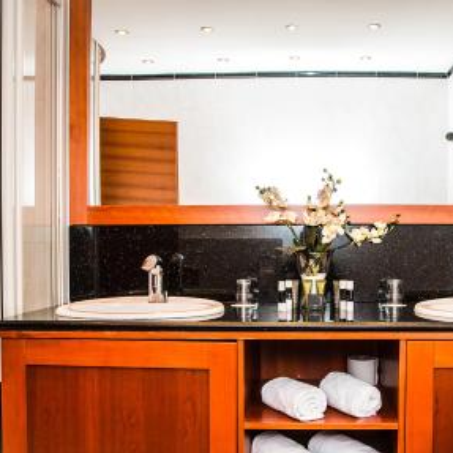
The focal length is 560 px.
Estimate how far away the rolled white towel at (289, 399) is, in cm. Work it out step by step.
Edge pixels: (261, 388), (326, 410)
True size ≈ 20.1 cm
Size in the image = √((326 − 261)² + (410 − 388)²) = 69 px
Depth = focal length × true size ÷ size in the image = 560 × 20.1 ÷ 69 = 163.1 cm
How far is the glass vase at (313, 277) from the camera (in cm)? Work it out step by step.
Edge pixels: (312, 253), (312, 312)
True size ≈ 20.1 cm
Size in the image = 312 − 253 = 59 px
Depth = focal length × true size ÷ size in the image = 560 × 20.1 ÷ 59 = 190.8 cm
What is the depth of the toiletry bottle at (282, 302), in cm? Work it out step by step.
Edge pixels: (282, 280), (282, 320)
True size ≈ 13.2 cm
Size in the image = 320 − 280 = 40 px
Depth = focal length × true size ÷ size in the image = 560 × 13.2 ÷ 40 = 184.8 cm
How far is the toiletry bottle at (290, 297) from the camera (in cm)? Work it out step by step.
Edge pixels: (291, 279), (291, 320)
True size ≈ 13.4 cm
Size in the image = 320 − 279 = 41 px
Depth = focal length × true size ÷ size in the image = 560 × 13.4 ÷ 41 = 183.0 cm
